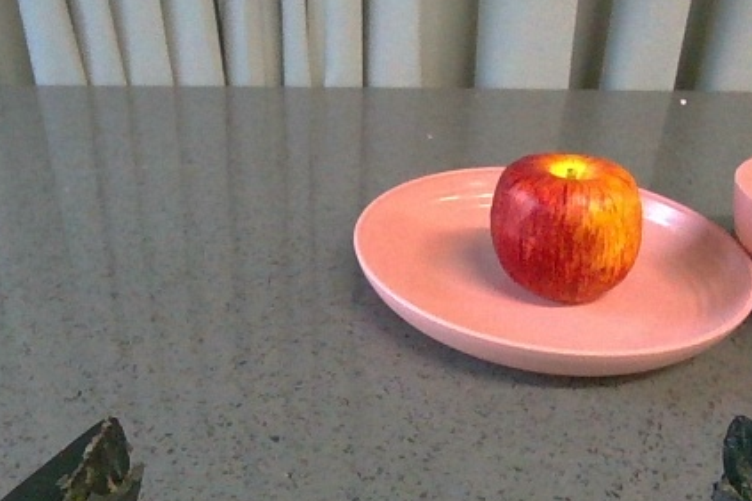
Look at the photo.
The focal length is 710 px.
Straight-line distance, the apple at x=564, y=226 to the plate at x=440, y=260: 8.5 centimetres.
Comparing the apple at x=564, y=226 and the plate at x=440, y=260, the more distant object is the plate.
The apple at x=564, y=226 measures 6.7 centimetres across.
